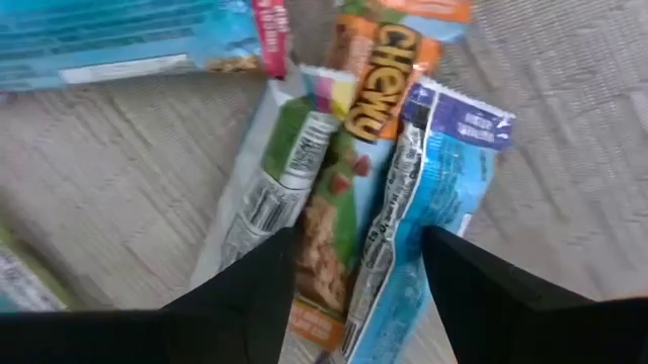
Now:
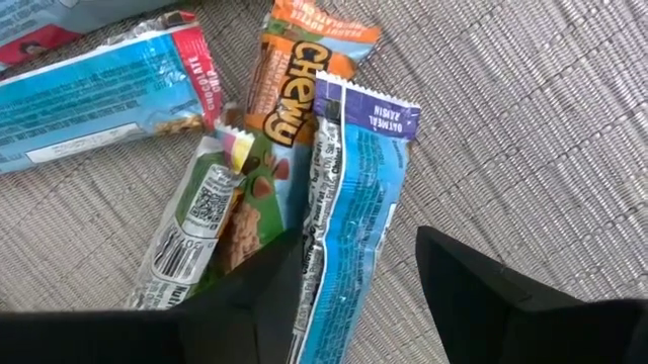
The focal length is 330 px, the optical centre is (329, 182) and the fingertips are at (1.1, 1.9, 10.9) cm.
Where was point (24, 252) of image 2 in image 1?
[44, 170]
